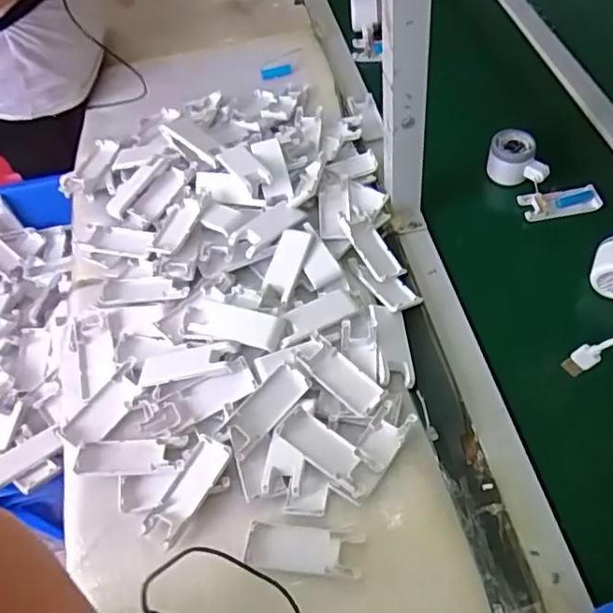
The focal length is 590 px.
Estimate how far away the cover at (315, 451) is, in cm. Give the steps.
Endpoints: (278, 426), (355, 496)
Real span ≈ 10.0 cm
Span in the image = √((355 − 278)² + (496 − 426)²) = 104 px
Distance = focal length × real span ÷ span in the image = 590 × 10.0 ÷ 104 = 56.7 cm
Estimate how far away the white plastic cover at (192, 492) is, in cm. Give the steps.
Endpoints: (218, 441), (153, 540)
Real span ≈ 11.1 cm
Span in the image = √((218 − 153)² + (540 − 441)²) = 118 px
Distance = focal length × real span ÷ span in the image = 590 × 11.1 ÷ 118 = 55.5 cm
